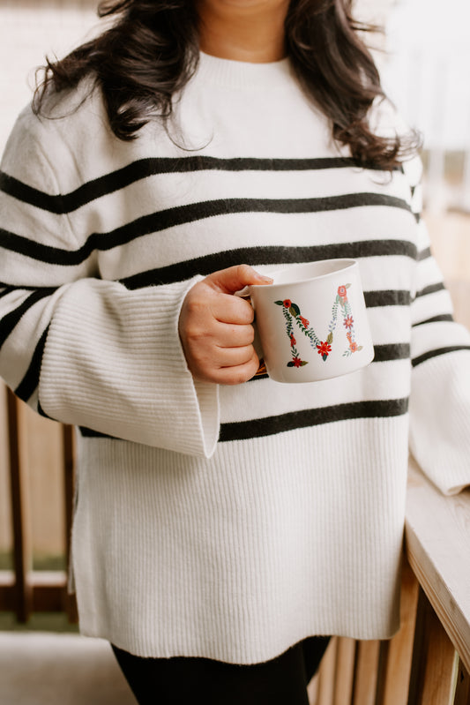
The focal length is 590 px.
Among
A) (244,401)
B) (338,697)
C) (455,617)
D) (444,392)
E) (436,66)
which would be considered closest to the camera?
(455,617)

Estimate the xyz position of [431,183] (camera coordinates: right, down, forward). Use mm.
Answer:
(737, -635, 2217)

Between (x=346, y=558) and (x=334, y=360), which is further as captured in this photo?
(x=346, y=558)

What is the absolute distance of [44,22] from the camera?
1992mm

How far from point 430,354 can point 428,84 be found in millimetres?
1689

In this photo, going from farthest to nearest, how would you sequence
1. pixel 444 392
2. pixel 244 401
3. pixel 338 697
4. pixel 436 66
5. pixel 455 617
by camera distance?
pixel 436 66 → pixel 338 697 → pixel 444 392 → pixel 244 401 → pixel 455 617

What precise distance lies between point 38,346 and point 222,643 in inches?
15.8

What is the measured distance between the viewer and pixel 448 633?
555 millimetres

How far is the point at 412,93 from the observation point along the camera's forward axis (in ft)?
7.04

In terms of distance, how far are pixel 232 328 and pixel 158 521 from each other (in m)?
0.28

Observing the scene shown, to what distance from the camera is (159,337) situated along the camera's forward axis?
1.94ft

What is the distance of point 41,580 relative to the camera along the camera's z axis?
5.76 feet

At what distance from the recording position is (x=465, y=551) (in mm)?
621

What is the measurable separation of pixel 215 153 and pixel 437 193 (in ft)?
5.80

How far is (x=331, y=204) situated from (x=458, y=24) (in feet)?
5.75

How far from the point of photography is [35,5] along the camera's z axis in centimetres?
195

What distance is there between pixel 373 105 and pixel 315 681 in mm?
1061

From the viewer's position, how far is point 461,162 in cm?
220

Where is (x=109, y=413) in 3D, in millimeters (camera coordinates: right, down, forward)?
(-135, 66, 638)

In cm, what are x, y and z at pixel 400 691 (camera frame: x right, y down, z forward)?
(24, 50, 87)

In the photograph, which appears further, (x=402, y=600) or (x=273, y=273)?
(x=402, y=600)

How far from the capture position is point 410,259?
0.74 m

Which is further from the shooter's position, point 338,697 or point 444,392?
point 338,697
